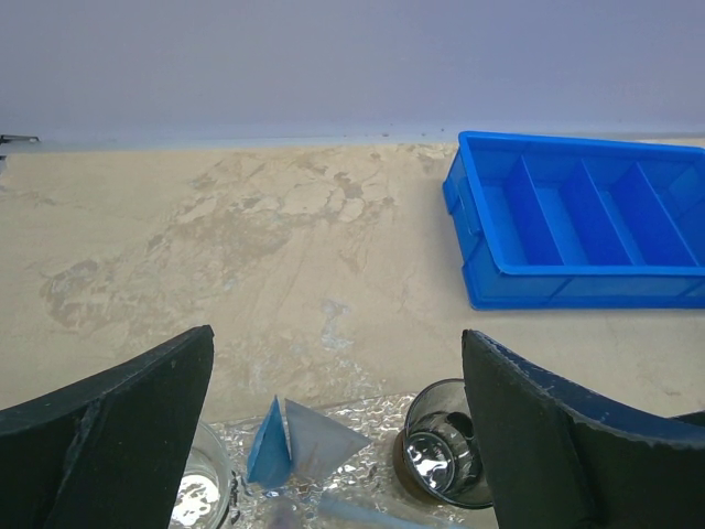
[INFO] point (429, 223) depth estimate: 533 millimetres.
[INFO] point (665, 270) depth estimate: 433 millimetres.
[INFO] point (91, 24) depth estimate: 442 millimetres.
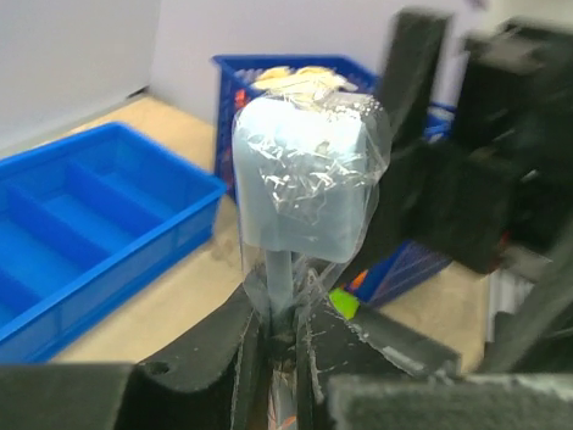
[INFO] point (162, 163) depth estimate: 651 millimetres.
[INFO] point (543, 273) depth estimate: 127 millimetres.
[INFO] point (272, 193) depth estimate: 80 millimetres.
